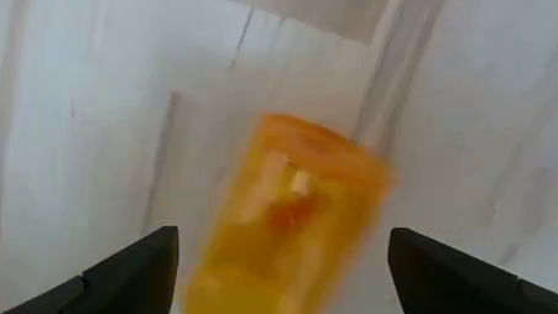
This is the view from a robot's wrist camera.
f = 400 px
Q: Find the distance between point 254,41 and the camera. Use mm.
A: 117
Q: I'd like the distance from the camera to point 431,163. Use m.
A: 0.122
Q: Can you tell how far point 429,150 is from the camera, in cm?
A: 12.1
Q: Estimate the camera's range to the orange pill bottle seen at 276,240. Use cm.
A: 11.8
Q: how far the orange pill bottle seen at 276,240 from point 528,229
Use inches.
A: 3.0
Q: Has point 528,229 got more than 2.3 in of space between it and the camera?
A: yes
